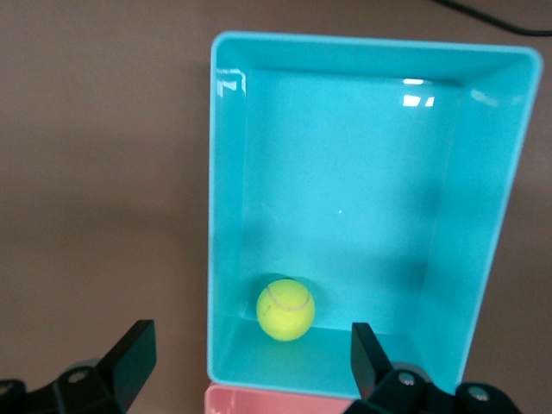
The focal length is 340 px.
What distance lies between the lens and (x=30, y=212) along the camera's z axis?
0.407 metres

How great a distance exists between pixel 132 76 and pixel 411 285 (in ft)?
1.280

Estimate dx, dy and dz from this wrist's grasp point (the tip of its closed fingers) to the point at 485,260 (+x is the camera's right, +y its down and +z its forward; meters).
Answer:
(0.185, -0.016, 0.114)

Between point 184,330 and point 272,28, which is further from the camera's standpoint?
point 184,330

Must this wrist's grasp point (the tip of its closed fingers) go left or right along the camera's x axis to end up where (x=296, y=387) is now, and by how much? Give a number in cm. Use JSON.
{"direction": "right", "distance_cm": 2.9}

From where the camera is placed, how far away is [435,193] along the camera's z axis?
0.360m

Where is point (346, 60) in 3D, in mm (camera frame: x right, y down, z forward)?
(58, -127, 285)

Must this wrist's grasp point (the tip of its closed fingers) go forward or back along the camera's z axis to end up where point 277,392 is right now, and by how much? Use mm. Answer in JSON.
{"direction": "forward", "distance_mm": 167}

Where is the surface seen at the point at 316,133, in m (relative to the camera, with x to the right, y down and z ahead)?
(0.040, -0.080, 0.354)

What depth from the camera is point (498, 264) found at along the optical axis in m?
0.373

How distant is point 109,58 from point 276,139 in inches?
7.74

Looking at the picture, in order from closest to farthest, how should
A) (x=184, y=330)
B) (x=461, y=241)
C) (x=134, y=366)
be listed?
(x=134, y=366)
(x=461, y=241)
(x=184, y=330)

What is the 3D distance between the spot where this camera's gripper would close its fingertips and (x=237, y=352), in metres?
0.231

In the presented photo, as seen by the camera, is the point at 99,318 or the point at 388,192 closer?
the point at 388,192

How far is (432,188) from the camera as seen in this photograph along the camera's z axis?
0.359 metres

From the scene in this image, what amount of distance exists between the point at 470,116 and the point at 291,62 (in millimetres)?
179

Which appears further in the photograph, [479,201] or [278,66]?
[278,66]

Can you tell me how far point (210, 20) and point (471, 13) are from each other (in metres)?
0.252

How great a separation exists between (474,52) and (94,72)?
361 mm

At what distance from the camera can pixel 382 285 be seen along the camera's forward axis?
0.393m

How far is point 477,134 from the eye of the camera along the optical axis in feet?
0.996

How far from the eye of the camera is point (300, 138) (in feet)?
1.172

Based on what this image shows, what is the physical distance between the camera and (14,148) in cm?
38.7

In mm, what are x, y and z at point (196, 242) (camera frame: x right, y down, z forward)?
(-98, 41, 399)

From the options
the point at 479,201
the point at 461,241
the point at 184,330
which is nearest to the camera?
the point at 479,201

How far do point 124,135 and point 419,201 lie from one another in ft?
1.099

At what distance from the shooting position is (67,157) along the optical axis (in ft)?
1.261
